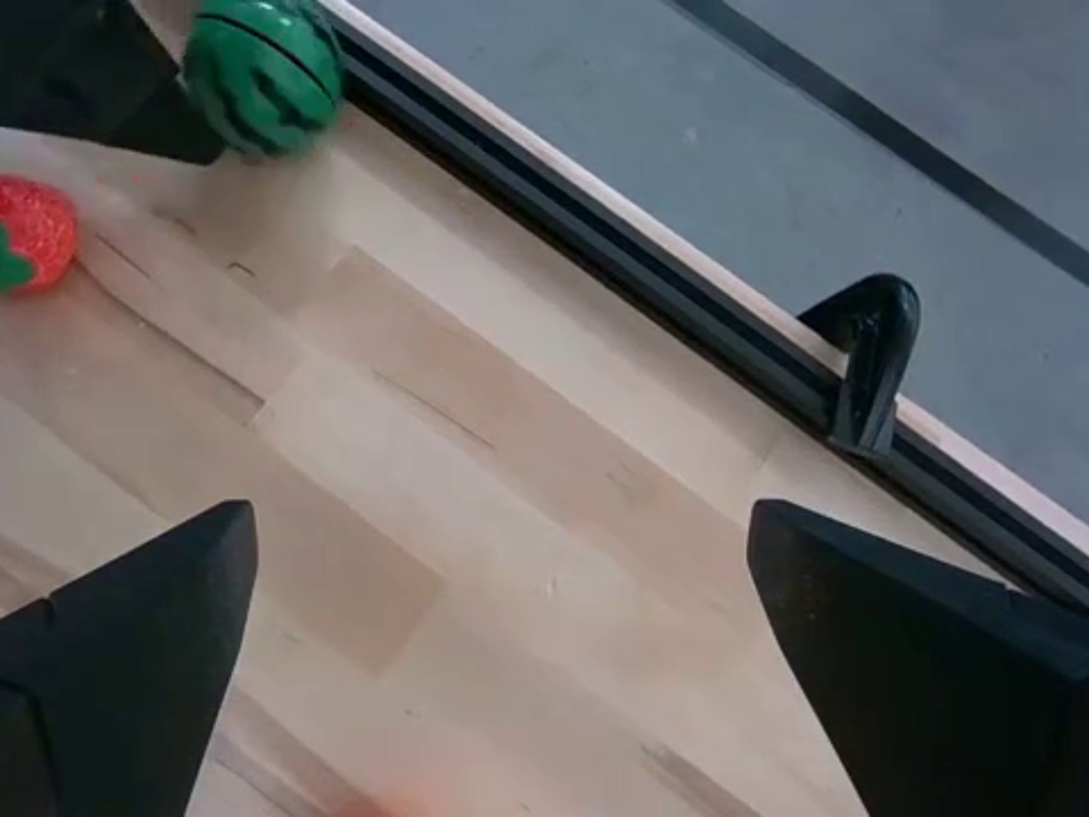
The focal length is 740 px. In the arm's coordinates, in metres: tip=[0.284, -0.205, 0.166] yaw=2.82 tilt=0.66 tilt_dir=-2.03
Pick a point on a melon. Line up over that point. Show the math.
Melon: pixel (262, 73)
Going straight down, the gripper lands at: (435, 589)
Error right in the image ≈ -0.068 m
Error up in the image ≈ 0.176 m
Image right, in the arm's axes = (cos(yaw), sin(yaw)) = (cos(2.82), sin(2.82)) = (-0.949, 0.316)
Image up, in the arm's axes = (-sin(yaw), cos(yaw)) = (-0.316, -0.949)
Move = error right * image right + error up * image up = -0.068 * (-0.949, 0.316) + 0.176 * (-0.316, -0.949) = (0.009, -0.189) m
Goal = tip + move = (0.284, -0.205) + (0.009, -0.189) = (0.293, -0.394) m
Distance to move = sqrt(0.009^2 + (-0.189)^2) = 0.189 m
Lined up already (within 0.02 m)? 0.189 >= 0.02, so no
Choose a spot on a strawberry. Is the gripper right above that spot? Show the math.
Strawberry: pixel (1, 234)
Going straight down, the gripper lands at: (435, 589)
Error right in the image ≈ -0.154 m
Error up in the image ≈ 0.114 m
Image right, in the arm's axes = (cos(yaw), sin(yaw)) = (cos(2.82), sin(2.82)) = (-0.949, 0.316)
Image up, in the arm's axes = (-sin(yaw), cos(yaw)) = (-0.316, -0.949)
Move = error right * image right + error up * image up = -0.154 * (-0.949, 0.316) + 0.114 * (-0.316, -0.949) = (0.110, -0.157) m
Goal = tip + move = (0.284, -0.205) + (0.110, -0.157) = (0.394, -0.362) m
Distance to move = sqrt(0.110^2 + (-0.157)^2) = 0.192 m
Lined up (within 0.02 m)? 0.192 >= 0.02, so no
